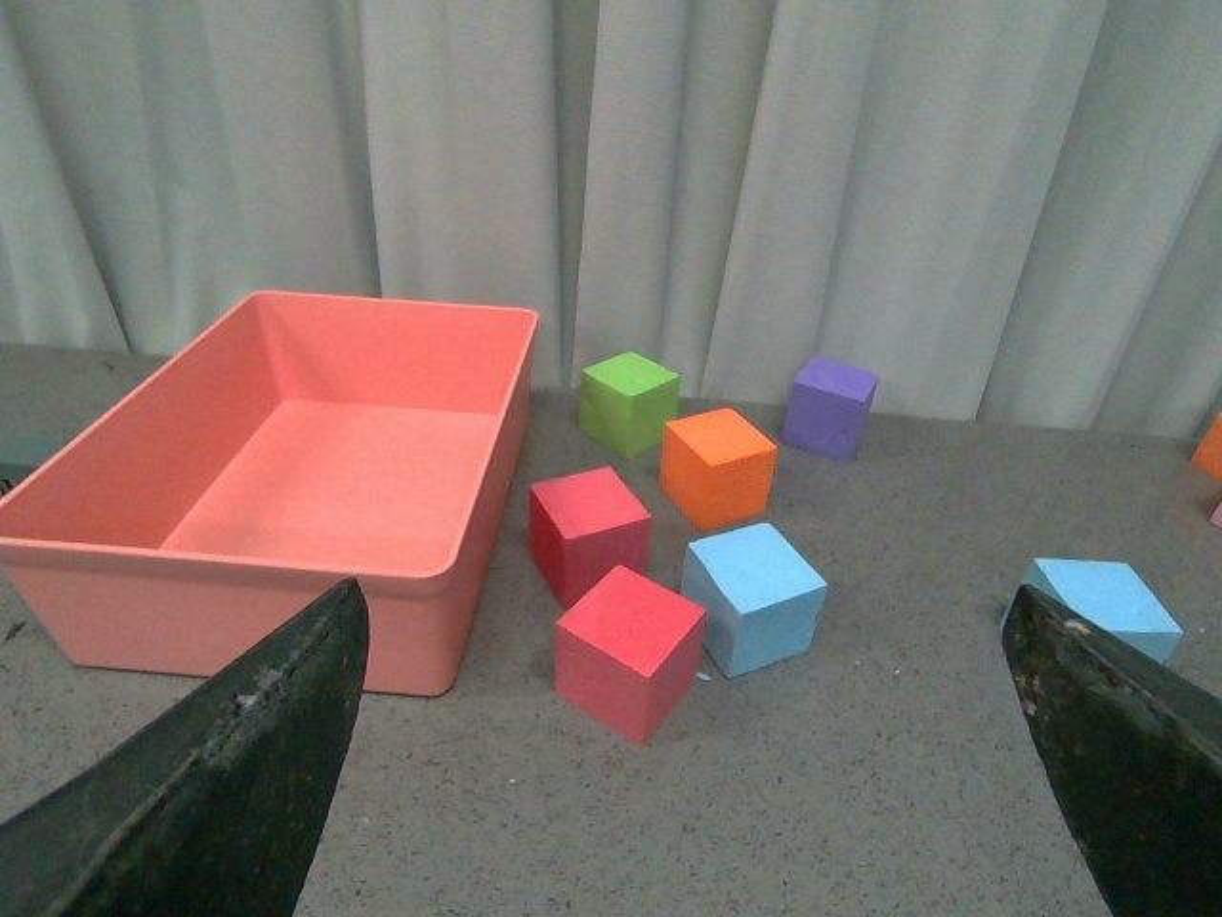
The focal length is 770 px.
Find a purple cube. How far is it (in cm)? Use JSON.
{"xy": [833, 392], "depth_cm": 63.4}
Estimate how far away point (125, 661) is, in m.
0.42
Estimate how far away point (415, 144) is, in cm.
63.7
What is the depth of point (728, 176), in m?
0.64
